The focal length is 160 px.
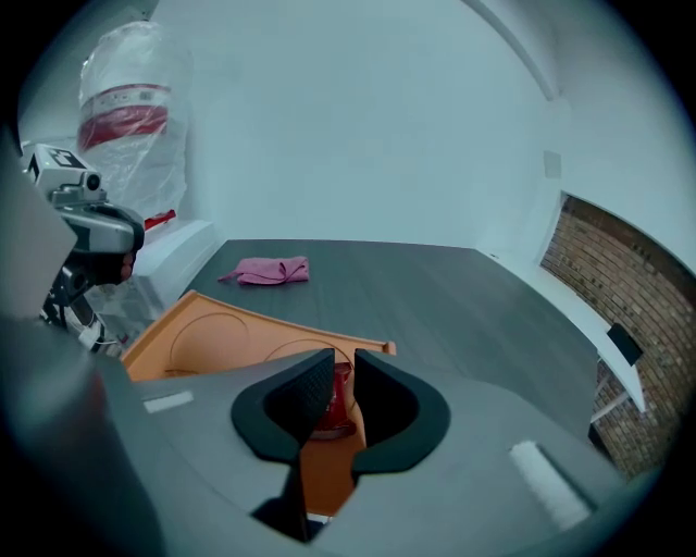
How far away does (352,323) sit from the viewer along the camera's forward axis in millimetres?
261

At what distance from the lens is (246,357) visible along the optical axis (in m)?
0.12

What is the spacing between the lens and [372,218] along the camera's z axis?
560mm

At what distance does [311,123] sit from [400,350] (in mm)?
576

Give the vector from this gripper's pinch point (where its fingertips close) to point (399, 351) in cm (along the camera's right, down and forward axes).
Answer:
(8.1, 6.3, 11.6)

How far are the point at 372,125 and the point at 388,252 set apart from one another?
0.41m

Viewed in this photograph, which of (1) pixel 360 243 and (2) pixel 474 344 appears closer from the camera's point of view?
(2) pixel 474 344

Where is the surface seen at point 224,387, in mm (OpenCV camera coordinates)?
(-49, 45, 47)

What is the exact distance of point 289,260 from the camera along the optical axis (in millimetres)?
336

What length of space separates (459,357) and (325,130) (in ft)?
2.01

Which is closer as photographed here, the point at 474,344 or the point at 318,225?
the point at 474,344

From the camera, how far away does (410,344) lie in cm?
23.5

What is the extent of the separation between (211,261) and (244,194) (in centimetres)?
22.0

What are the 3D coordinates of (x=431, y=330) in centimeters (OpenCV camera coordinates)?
(14.4, 10.1, 26.4)

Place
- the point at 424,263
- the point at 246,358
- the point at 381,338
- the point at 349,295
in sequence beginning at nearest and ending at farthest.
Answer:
the point at 246,358 < the point at 381,338 < the point at 349,295 < the point at 424,263

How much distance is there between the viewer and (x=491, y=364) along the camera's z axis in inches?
7.94

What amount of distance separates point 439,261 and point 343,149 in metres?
0.48

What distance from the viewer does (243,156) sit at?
0.36m

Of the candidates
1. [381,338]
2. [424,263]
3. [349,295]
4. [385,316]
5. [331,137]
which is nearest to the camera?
[381,338]

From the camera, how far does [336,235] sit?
22.16 inches

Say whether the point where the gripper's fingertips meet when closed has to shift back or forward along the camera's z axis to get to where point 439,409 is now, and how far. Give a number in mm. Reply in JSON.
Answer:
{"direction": "back", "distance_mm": 65}

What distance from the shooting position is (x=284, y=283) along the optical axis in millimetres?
322

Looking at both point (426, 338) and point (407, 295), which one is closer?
point (426, 338)

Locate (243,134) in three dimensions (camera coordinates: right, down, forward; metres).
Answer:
(-0.294, -0.383, 0.328)

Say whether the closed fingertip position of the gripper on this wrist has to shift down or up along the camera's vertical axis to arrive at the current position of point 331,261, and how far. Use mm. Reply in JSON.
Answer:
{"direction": "up", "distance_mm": 82}

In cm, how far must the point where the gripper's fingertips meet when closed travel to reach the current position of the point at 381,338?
15.3

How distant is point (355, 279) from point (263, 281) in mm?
195
